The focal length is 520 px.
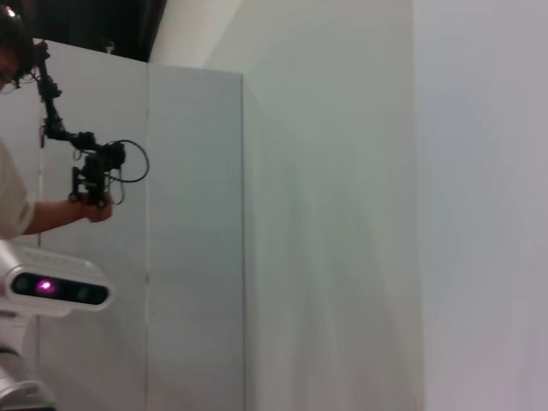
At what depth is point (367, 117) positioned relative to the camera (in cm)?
117.2

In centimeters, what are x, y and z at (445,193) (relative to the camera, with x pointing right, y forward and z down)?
(21.5, 67.5, -1.8)

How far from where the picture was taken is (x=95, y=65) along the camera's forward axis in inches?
73.25

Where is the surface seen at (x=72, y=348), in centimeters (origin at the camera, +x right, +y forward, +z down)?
(-69.8, 176.1, 47.7)

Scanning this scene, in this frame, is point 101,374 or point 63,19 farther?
point 63,19

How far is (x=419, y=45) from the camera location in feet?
2.416

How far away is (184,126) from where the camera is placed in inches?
76.40

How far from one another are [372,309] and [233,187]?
95.2 cm

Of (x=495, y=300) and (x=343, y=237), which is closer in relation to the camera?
(x=495, y=300)

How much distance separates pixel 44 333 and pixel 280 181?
0.932 metres

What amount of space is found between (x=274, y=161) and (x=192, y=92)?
0.494 meters

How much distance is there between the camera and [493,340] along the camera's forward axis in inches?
23.16

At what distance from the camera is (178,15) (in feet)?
10.942

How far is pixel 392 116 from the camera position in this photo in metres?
1.081

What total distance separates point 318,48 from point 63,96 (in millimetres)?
945

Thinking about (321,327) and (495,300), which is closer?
(495,300)

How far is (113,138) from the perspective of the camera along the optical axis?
1.858m

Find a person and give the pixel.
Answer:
(17, 197)
